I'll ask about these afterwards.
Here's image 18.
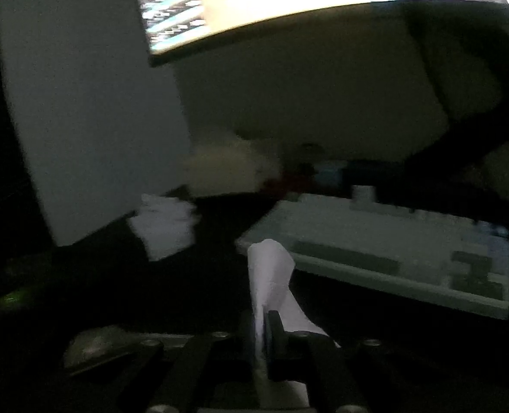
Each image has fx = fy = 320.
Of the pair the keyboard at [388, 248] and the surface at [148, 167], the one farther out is the surface at [148, 167].
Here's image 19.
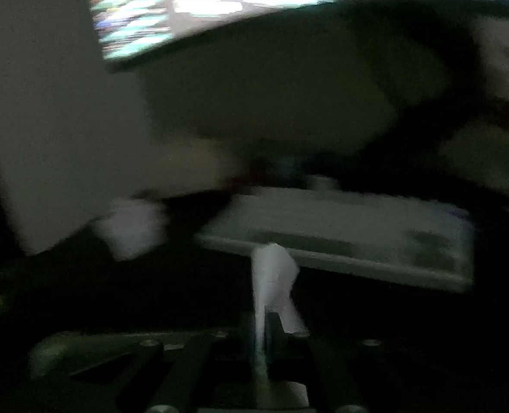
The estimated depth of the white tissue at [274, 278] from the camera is 13.2 cm.
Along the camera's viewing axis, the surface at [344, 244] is 33.7 cm out.
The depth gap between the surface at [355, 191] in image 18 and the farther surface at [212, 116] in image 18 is 27.8 cm.
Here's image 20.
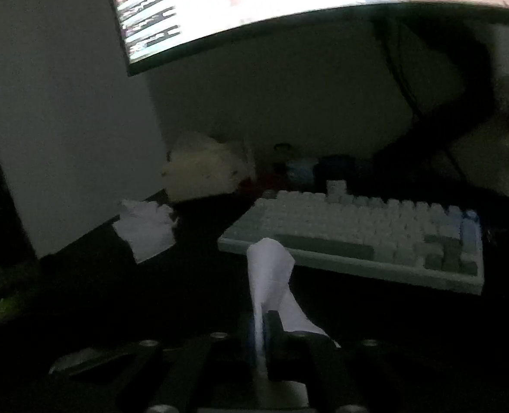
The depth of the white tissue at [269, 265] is 13.8 cm.
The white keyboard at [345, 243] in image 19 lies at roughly 33.8 cm from the camera.
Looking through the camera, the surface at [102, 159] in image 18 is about 109.2 cm away.
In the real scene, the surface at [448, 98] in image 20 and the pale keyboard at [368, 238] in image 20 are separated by 29.5 cm, point to point.
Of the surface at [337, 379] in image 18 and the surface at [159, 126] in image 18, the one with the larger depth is the surface at [159, 126] in image 18.
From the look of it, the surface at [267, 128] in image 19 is 63.1 cm from the camera.
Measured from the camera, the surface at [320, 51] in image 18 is 52.0 cm away.
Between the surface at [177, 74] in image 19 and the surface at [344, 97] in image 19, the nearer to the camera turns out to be the surface at [344, 97] in image 19.
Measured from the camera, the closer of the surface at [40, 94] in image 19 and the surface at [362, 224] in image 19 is the surface at [362, 224] in image 19.
